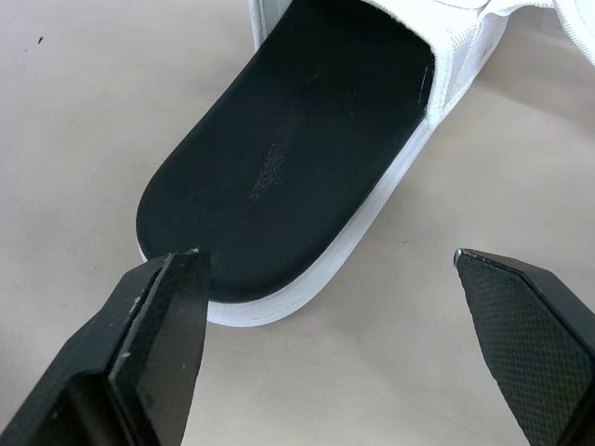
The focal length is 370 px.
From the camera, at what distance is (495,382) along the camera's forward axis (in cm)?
10.7

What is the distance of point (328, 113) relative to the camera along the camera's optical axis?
13.3 centimetres

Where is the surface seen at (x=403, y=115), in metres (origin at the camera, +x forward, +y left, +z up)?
(0.132, -0.038, 0.040)

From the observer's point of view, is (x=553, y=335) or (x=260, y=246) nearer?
(x=553, y=335)

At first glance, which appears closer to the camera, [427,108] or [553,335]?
[553,335]

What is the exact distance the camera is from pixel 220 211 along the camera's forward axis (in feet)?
0.395

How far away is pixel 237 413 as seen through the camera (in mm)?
113

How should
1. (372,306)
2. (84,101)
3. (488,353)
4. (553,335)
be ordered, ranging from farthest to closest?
(84,101) > (372,306) > (488,353) > (553,335)

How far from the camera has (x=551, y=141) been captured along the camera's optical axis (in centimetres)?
14.3

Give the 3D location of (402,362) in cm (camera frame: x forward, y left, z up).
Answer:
(11.5, -3.3, -4.4)

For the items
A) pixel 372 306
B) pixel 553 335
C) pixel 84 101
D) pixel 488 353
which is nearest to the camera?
pixel 553 335

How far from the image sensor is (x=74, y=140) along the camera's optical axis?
0.165 metres

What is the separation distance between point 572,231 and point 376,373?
86 millimetres

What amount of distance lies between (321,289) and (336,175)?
0.128 feet

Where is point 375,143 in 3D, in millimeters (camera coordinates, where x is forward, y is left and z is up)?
(128, -27, 28)

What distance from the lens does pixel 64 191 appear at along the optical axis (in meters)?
0.153

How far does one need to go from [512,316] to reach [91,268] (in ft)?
0.449

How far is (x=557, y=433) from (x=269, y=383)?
0.078 meters

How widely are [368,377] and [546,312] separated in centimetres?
6.4

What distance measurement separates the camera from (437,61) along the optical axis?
0.385ft

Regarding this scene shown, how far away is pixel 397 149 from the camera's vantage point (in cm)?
12.7

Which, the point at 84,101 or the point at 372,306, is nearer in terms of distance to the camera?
the point at 372,306

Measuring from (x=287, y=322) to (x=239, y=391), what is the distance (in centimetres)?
2.6
